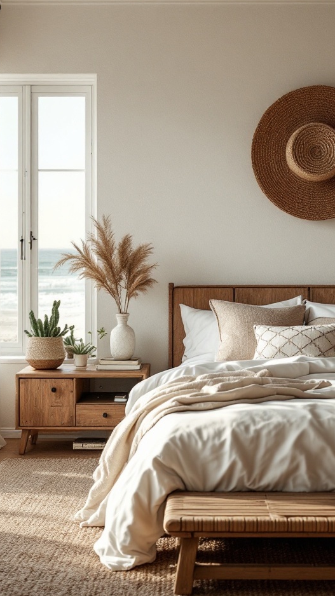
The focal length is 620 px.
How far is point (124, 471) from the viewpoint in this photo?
246 centimetres

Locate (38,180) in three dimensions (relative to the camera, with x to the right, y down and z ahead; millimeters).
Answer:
(-932, -851, 4487)

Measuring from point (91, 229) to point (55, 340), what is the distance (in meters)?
0.92

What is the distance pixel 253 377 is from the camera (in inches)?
107

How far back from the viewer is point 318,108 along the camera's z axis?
424 cm

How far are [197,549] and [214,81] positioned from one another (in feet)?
10.4

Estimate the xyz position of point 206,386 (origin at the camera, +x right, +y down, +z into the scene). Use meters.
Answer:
(0.17, 0.39, 2.73)

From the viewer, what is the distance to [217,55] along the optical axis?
429 centimetres

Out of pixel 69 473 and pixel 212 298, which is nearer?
pixel 69 473

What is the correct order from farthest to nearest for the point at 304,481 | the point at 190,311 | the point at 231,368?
the point at 190,311, the point at 231,368, the point at 304,481

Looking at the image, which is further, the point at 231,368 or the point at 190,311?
the point at 190,311

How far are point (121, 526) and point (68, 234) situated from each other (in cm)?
263

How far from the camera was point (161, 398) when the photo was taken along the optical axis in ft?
8.92

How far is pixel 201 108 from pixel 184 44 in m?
0.46

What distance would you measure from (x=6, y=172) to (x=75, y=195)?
53 centimetres

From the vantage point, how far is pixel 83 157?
4.49 metres

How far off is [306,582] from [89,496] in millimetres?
1039

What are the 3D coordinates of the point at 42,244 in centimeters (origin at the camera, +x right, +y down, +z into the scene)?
(-90, -38, 448)

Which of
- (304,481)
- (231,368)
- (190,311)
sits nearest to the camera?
(304,481)

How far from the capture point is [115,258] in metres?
4.20

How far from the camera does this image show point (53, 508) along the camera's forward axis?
9.75 feet

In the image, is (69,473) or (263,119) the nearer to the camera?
(69,473)

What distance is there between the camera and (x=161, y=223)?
4327 mm
